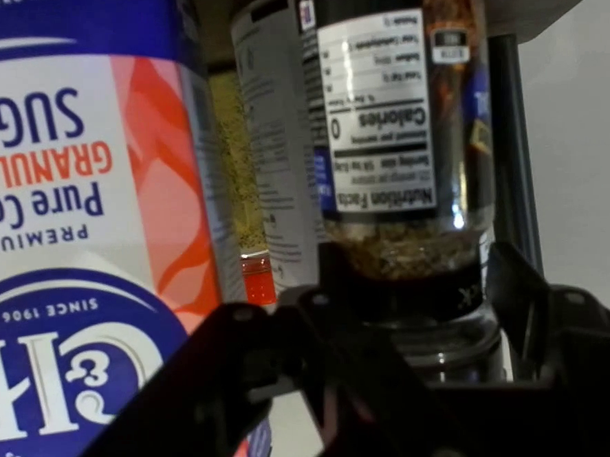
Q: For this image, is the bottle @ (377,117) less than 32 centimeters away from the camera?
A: yes
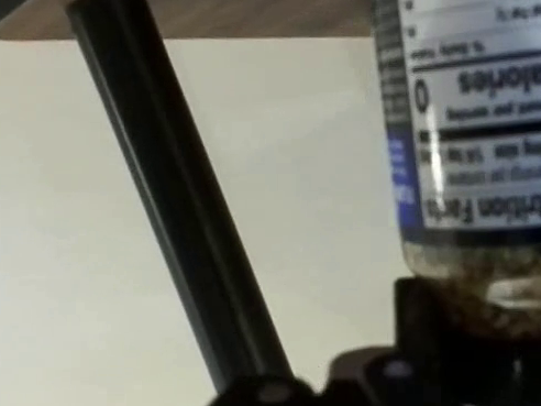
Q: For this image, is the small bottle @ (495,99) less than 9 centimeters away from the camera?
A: no
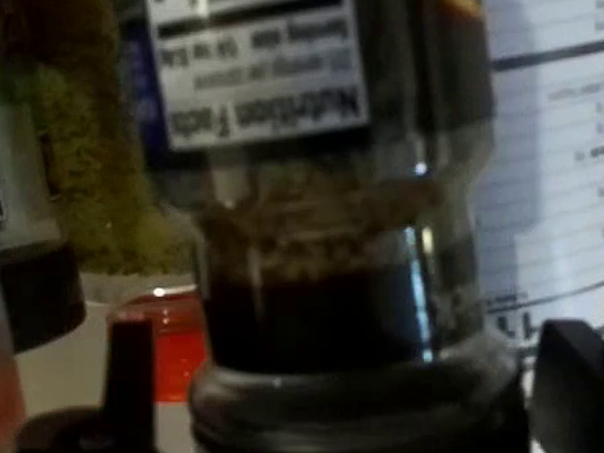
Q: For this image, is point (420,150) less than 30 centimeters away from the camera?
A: yes
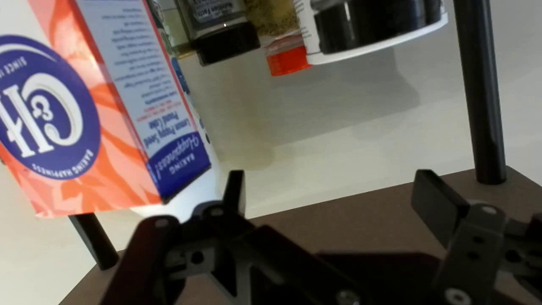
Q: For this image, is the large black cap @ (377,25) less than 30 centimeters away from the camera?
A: yes
